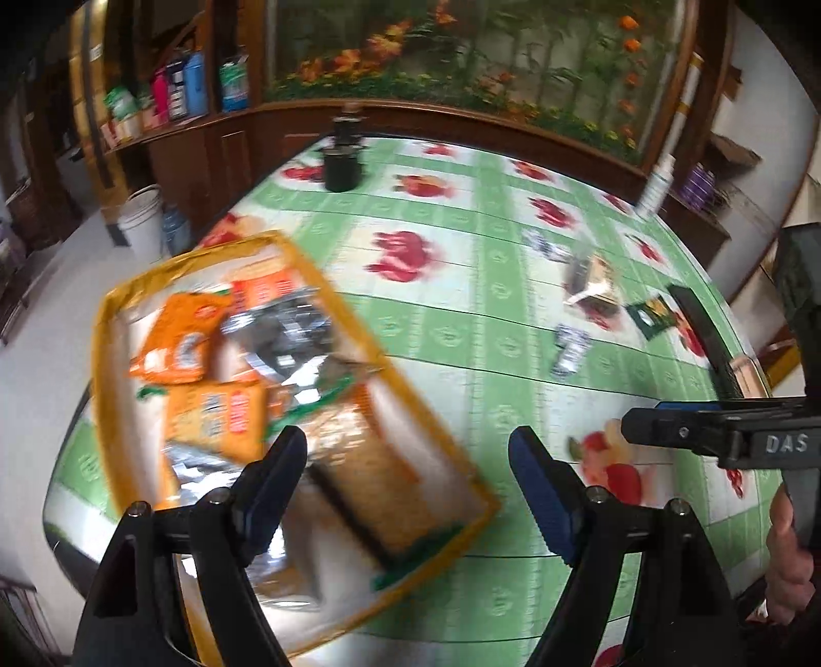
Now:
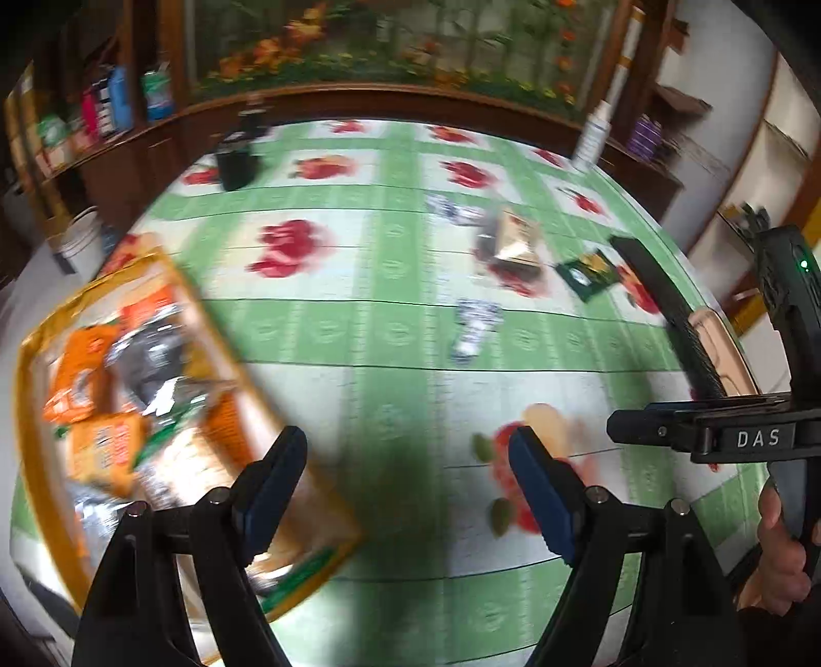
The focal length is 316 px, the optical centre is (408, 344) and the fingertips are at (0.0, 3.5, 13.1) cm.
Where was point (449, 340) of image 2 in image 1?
[549, 358]
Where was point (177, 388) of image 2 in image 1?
[325, 365]
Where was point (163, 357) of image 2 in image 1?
[304, 334]
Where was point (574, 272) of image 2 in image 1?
[641, 313]
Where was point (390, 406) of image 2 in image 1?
[505, 406]
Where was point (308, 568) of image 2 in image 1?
[437, 542]
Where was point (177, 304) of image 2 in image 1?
[309, 287]
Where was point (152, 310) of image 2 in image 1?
[273, 289]
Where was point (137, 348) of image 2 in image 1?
[273, 321]
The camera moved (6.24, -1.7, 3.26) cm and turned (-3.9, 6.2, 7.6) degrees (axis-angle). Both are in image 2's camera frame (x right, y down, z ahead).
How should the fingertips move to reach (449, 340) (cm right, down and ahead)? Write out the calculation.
In image 1: (549, 358)
Lens distortion: too large to triangulate
Estimated depth ~ 23.2 cm
Right of the camera = (x - centre x) * depth / focal length = (449 - 408) * 23.2 / 316 = 3.0 cm
Down from the camera = (y - centre y) * depth / focal length = (340 - 344) * 23.2 / 316 = -0.3 cm
From the fingertips = (right, down, depth) - fingertips = (3.0, -0.3, 23.2) - (0.0, 3.5, 13.1) = (3.0, -3.8, 10.1) cm
If I closed now, would that point be between the fingertips? no
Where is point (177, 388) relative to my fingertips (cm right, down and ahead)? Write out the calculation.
In image 1: (325, 365)
Lens distortion: too large to triangulate
Estimated depth ~ 14.1 cm
Right of the camera ~ -12.9 cm
Down from the camera ~ 2.4 cm
From the fingertips = (right, down, depth) - fingertips = (-12.9, 2.4, 14.1) - (0.0, 3.5, 13.1) = (-12.9, -1.1, 1.0) cm
If I closed now, would that point be between the fingertips? no
